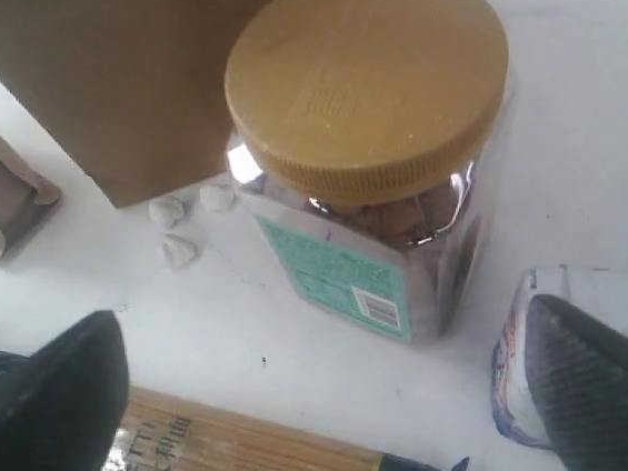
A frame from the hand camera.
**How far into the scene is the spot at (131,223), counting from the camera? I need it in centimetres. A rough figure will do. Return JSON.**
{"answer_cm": 37}

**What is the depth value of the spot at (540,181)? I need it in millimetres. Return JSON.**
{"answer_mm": 325}

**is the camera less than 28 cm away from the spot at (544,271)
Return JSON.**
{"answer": true}

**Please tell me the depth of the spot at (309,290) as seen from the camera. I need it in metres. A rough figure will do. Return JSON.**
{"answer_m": 0.28}

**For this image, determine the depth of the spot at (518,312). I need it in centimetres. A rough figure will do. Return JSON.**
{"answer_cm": 20}

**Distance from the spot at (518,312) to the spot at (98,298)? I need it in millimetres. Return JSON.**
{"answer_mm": 251}

